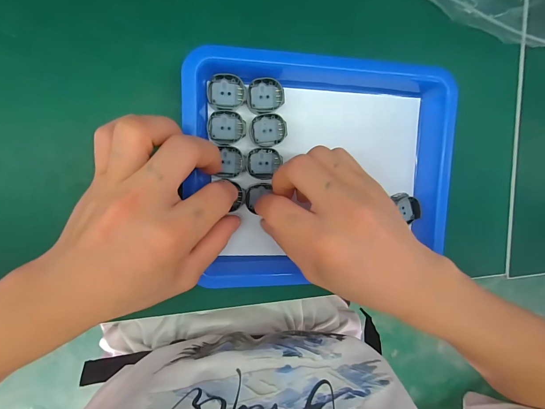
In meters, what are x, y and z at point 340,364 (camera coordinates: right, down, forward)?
(0.061, 0.143, 0.263)

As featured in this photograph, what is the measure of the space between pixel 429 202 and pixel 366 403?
0.573 ft

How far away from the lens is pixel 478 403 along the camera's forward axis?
0.888 feet

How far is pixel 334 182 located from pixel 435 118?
13.8 centimetres

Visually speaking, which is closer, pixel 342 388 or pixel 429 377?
pixel 342 388

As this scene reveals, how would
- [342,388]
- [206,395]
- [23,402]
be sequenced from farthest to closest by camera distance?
[23,402]
[342,388]
[206,395]

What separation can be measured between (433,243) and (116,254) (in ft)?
0.80

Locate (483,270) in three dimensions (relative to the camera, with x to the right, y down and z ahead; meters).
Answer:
(0.227, 0.071, 0.314)

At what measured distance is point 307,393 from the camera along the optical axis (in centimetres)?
23.7

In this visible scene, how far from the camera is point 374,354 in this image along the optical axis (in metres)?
0.27

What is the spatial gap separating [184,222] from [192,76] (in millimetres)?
107

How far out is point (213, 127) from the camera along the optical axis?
221 mm

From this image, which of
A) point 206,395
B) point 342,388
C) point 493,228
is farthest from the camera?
point 493,228

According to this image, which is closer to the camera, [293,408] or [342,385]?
[293,408]

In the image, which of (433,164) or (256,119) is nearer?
(256,119)

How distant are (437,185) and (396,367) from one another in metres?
1.20

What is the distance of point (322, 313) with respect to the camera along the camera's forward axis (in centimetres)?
35.4

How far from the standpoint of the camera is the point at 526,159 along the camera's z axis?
16.63 inches

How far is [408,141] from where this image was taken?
25.9 cm

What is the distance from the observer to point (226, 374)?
235 millimetres

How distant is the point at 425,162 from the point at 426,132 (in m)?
0.03

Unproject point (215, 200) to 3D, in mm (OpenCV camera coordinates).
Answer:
(-34, -3, 173)

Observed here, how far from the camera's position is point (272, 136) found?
0.23 meters
